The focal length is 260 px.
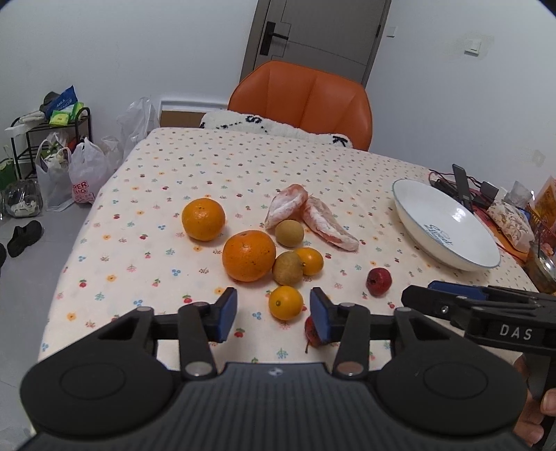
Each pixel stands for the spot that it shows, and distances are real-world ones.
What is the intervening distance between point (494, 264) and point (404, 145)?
1283 millimetres

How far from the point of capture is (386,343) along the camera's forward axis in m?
0.19

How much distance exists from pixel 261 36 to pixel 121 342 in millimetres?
1746

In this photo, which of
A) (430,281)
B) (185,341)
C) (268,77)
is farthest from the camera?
(268,77)

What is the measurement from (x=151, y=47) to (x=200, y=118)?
608mm

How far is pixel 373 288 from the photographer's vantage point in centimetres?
22.2

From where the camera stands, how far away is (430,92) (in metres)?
1.07

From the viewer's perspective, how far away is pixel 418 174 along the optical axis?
1.864 feet

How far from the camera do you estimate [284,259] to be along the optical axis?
20.7 cm

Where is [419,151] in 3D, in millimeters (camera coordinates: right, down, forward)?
(788, -446, 1214)

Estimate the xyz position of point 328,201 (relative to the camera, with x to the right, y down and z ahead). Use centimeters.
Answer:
(7.2, -4.2, 34.4)

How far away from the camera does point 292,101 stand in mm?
809

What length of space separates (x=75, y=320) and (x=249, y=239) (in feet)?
0.49

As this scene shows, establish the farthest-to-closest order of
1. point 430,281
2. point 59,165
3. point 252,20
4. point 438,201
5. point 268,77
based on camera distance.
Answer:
point 252,20
point 59,165
point 268,77
point 438,201
point 430,281

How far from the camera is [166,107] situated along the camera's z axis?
1.41m

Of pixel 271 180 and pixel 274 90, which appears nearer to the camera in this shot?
pixel 271 180

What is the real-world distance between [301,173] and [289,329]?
10.55 inches

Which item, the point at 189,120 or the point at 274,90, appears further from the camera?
the point at 189,120

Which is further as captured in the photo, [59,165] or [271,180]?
[59,165]

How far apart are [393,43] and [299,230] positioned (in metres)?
1.80

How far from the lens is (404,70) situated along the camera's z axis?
1.23 m

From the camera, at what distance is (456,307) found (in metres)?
0.13

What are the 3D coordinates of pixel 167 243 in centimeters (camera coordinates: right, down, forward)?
(-9.8, 1.0, 22.1)
